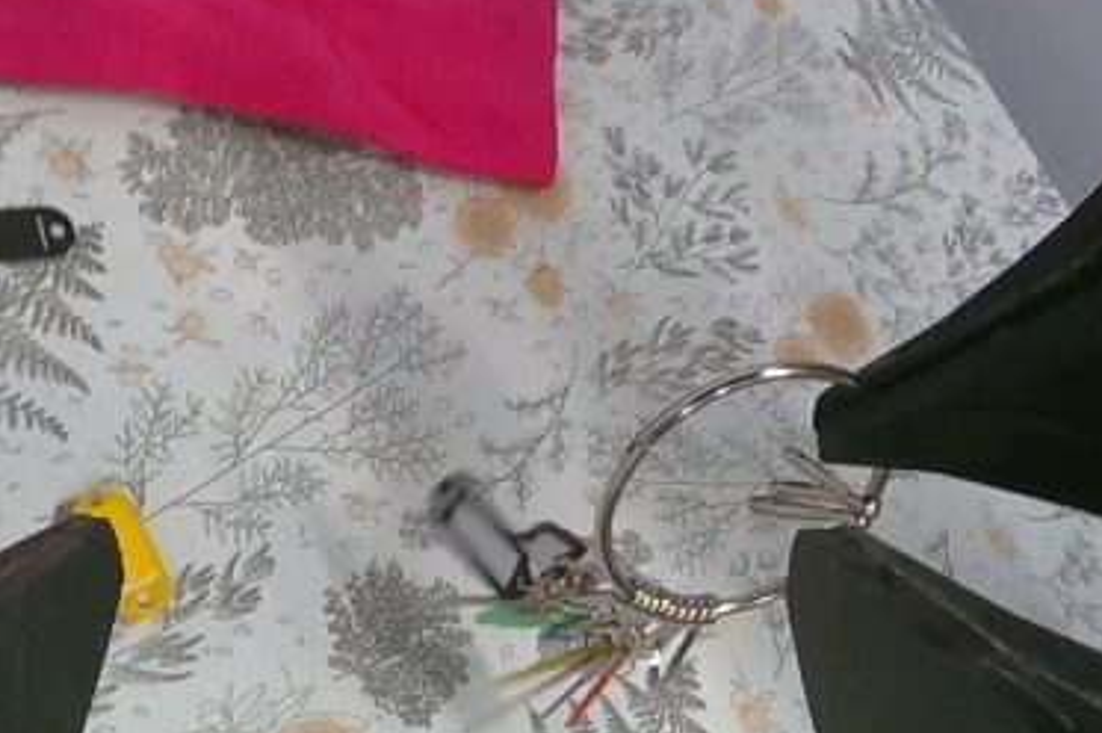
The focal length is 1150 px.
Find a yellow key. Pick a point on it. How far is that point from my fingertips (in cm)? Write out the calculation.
Where the fingertips would meet: at (447, 547), depth ≈ 14.9 cm
Yellow key: at (146, 577), depth ≈ 40.0 cm
Forward = object depth − fingertip depth = 40.0 − 14.9 = 25.1 cm
Right of the fingertips ≈ -11.1 cm
Down from the fingertips ≈ 4.2 cm
Straight-line distance = √(forward² + right² + down²) = √(25.1² + (-11.1)² + 4.2²) = 27.8 cm
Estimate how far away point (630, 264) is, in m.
0.55
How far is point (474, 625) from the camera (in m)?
0.45
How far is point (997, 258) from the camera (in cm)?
67.9
